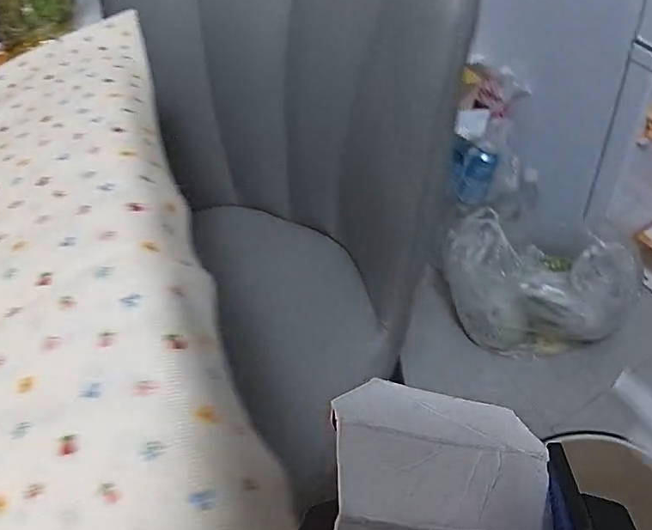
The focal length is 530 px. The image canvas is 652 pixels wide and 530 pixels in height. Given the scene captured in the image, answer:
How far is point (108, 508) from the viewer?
0.468 feet

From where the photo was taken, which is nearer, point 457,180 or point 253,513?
point 253,513

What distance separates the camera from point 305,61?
1.797 feet

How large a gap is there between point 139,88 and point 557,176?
2.976 ft

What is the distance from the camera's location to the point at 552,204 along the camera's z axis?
1065mm

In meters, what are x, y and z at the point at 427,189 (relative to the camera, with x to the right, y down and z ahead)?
(0.085, -0.066, 0.447)

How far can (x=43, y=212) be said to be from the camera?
25.2cm

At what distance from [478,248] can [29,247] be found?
0.800 m

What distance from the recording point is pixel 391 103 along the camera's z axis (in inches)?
17.52

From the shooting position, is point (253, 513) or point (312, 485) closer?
point (253, 513)

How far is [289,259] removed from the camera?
0.628 m

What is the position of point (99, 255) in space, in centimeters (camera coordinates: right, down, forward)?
(-10.2, -0.7, 22.1)

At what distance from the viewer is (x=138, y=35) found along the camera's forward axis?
0.428 meters

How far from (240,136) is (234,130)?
1.2 cm

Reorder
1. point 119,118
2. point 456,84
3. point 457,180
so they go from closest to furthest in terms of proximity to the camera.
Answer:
1. point 119,118
2. point 456,84
3. point 457,180

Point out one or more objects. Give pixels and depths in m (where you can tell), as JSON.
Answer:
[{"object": "clear bag", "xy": [540, 283]}, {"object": "bin", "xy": [643, 490], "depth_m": 0.440}]

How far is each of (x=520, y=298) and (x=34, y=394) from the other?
2.820 ft

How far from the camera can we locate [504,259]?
2.931 feet
